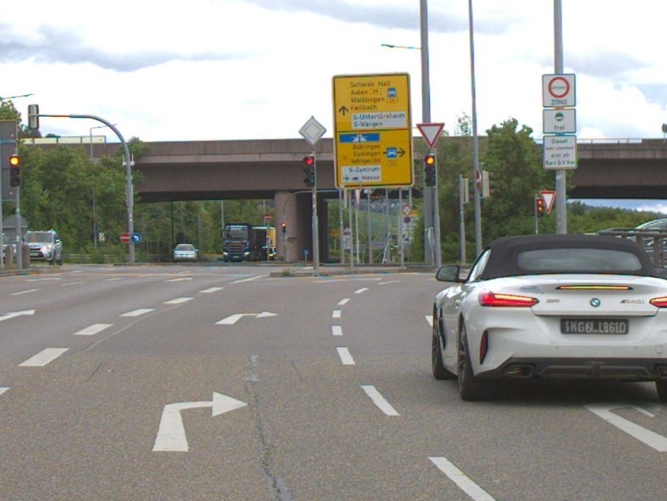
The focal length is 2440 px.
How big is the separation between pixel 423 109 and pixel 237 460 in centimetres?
5549

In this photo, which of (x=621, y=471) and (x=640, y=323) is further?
(x=640, y=323)

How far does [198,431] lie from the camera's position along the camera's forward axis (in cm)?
1671

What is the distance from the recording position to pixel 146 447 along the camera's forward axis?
15.6 meters

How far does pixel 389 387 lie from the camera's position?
67.7 feet

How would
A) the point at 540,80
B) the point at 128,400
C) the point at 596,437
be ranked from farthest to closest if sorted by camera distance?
the point at 540,80
the point at 128,400
the point at 596,437

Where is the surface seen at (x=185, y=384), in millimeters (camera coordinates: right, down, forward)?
(-1289, 1159, 21255)

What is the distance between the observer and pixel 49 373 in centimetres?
2238

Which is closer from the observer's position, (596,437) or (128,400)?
(596,437)

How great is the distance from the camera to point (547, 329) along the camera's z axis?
710 inches

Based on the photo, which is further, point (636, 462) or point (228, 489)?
point (636, 462)

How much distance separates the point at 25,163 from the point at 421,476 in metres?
58.5

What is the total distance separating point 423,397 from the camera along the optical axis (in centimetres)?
1987

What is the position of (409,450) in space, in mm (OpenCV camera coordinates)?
(485, 1259, 15515)

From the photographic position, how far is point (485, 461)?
49.0 feet

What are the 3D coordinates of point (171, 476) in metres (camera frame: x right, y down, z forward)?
(-0.92, 1.28, 13.91)

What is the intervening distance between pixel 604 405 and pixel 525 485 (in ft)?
18.3

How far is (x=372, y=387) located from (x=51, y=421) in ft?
13.4

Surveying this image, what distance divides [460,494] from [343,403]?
588 centimetres

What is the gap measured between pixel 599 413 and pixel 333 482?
509cm

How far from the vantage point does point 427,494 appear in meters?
13.1

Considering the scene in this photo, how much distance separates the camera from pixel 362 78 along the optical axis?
70104 millimetres

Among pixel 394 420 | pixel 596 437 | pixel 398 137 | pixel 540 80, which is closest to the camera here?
pixel 596 437
